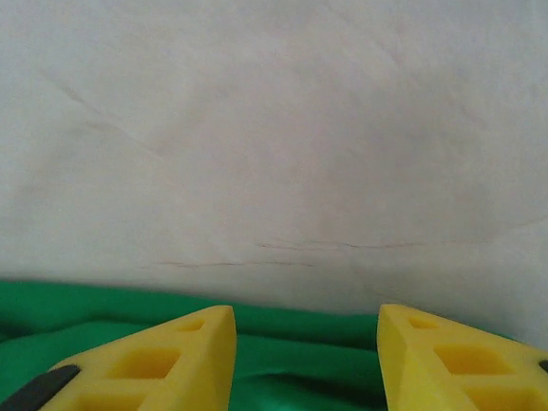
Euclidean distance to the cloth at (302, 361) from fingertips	31 mm.
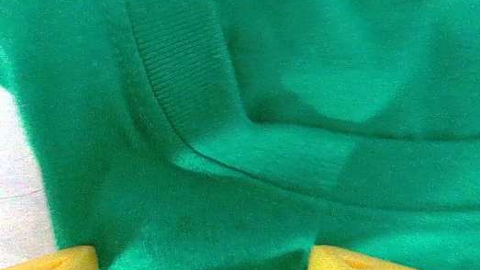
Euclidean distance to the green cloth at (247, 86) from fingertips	50 mm.
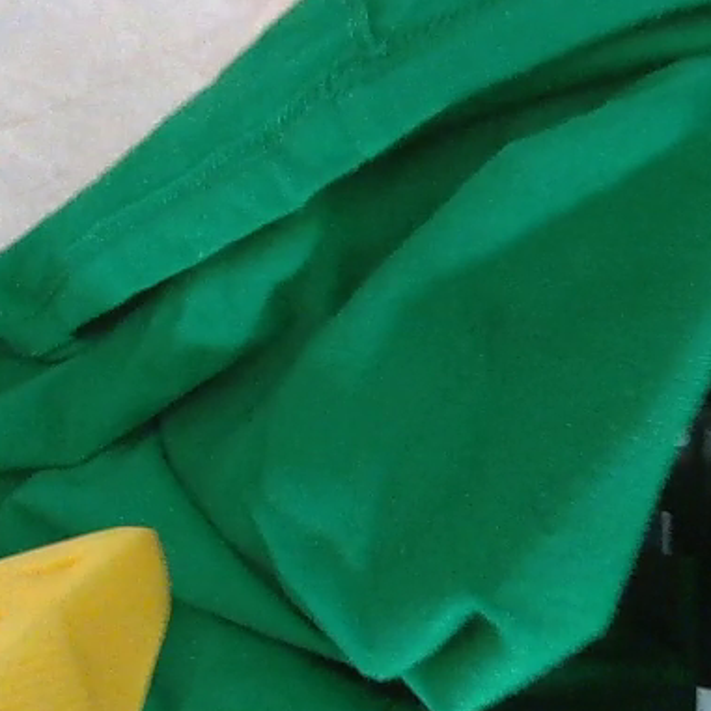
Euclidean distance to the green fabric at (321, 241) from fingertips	97 mm.
